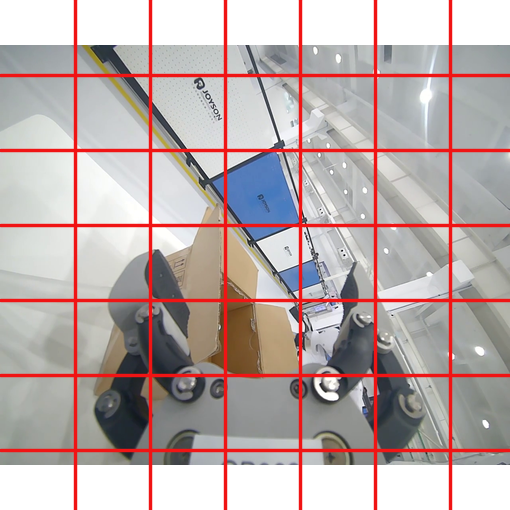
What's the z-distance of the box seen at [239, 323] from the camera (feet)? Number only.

1.9

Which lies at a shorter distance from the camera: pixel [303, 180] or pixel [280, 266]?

pixel [280, 266]

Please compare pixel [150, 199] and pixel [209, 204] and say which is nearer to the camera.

pixel [150, 199]

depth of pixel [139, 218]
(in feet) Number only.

1.6

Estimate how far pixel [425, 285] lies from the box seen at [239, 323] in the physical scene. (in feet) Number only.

18.1

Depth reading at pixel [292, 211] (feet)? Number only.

10.5

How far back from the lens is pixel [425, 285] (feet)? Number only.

14.2

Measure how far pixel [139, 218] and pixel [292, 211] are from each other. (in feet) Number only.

9.6

